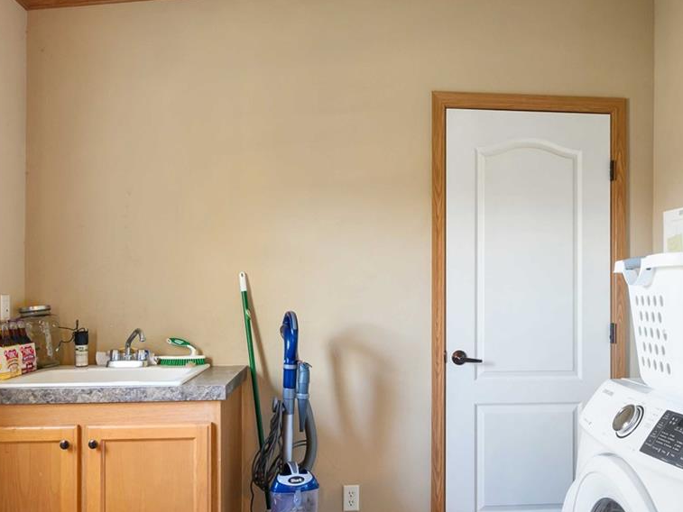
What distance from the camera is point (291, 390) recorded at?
2.41m

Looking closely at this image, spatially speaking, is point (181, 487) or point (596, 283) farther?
point (596, 283)

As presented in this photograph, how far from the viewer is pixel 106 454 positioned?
83.0 inches

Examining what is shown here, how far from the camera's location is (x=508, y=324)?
8.82 ft

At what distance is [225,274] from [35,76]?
1112mm

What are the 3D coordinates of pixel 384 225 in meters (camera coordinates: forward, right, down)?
(2.72, 0.20, -0.13)

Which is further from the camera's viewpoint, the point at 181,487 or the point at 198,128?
the point at 198,128

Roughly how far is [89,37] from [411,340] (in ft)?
6.02

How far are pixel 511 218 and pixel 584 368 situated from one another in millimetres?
727

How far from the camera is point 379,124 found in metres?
2.74

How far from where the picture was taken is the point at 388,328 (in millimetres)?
2702

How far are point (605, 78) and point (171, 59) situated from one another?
6.13 ft

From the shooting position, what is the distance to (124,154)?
2.72m

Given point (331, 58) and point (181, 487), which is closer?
point (181, 487)

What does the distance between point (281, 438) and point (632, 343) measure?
155cm

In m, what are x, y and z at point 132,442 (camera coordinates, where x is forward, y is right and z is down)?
(2.11, -0.67, 0.61)

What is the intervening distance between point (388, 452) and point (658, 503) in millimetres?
1594

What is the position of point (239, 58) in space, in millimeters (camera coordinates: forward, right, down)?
(2747, -415, -830)

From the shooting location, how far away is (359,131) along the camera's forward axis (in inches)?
108

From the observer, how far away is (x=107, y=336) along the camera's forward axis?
268cm

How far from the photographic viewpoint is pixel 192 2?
275 centimetres
